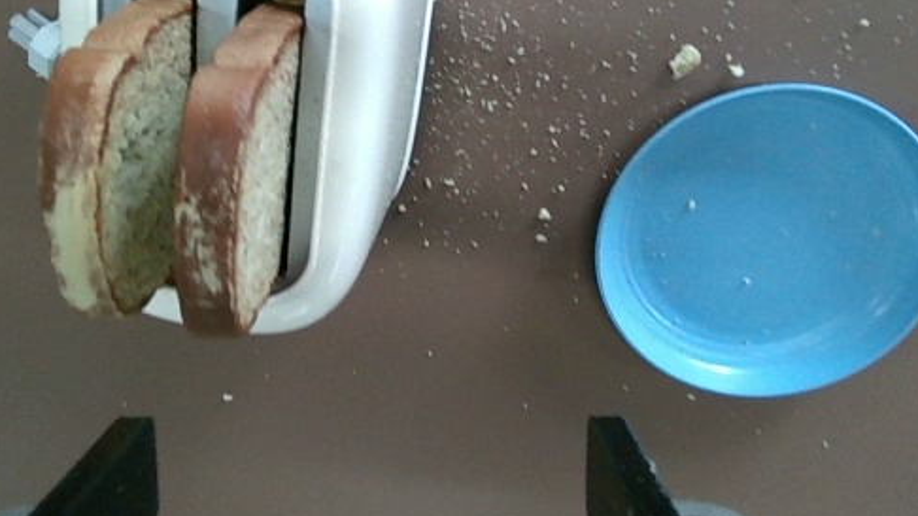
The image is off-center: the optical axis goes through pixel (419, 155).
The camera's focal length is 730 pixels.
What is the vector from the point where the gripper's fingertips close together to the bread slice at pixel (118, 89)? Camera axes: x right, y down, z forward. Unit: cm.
(-8.2, -8.2, 5.9)
